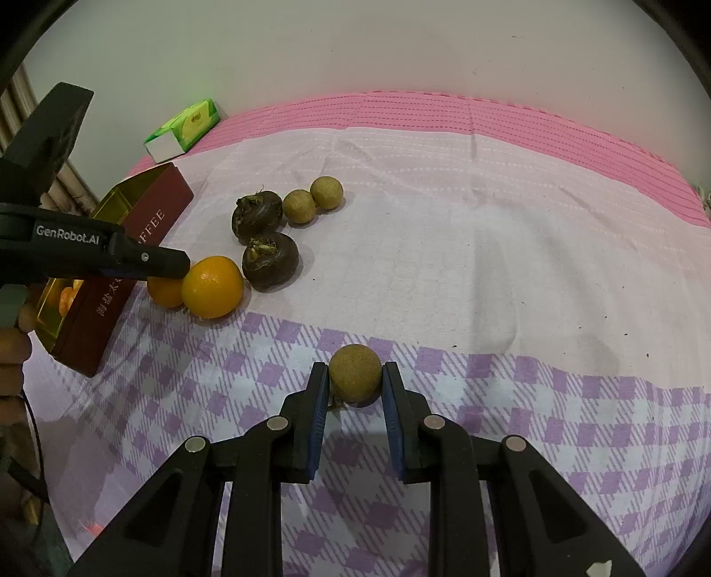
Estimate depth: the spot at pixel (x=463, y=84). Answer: roughly 28.5 cm
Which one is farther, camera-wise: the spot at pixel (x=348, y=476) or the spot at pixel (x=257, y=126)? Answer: the spot at pixel (x=257, y=126)
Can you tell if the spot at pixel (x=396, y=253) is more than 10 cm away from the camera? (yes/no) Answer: yes
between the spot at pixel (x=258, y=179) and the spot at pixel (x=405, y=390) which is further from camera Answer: the spot at pixel (x=258, y=179)
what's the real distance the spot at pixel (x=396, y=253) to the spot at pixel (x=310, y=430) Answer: roughly 11.9 cm
